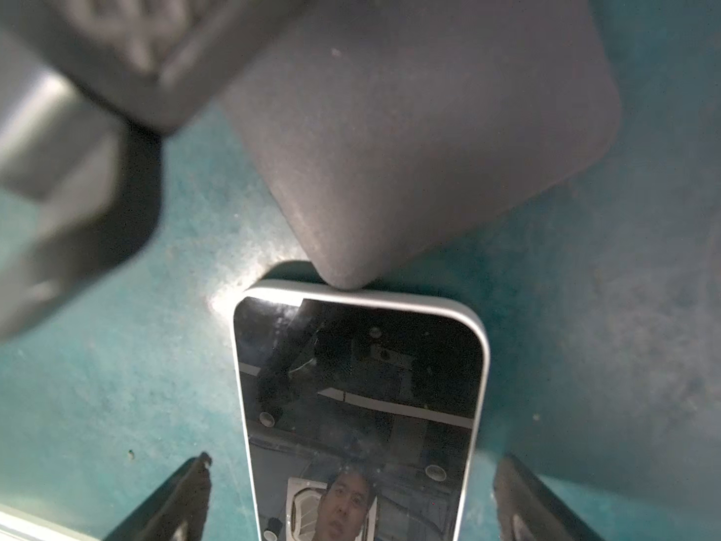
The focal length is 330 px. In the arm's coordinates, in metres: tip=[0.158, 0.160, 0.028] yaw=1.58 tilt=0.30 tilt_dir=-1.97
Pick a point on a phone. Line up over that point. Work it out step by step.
Phone: at (362, 371)
Spot straight below the gripper: (358, 445)
Gap right in the picture: about 0.001 m
Gap up in the picture: about 0.026 m
Picture right, in the arm's axes = (cos(yaw), sin(yaw)) = (cos(1.58), sin(1.58)) = (-0.009, 1.000)
Picture up, in the arm's axes = (-sin(yaw), cos(yaw)) = (-1.000, -0.009)
Move = gap right * picture right + gap up * picture up = 0.001 * (-0.009, 1.000) + 0.026 * (-1.000, -0.009) = (-0.026, 0.001) m
Goal = tip + move = (0.158, 0.160) + (-0.026, 0.001) = (0.132, 0.161) m
Length of the move = sqrt((-0.026)^2 + 0.001^2) = 0.026 m
Lined up already (within 0.02 m)? 0.026 >= 0.02, so no
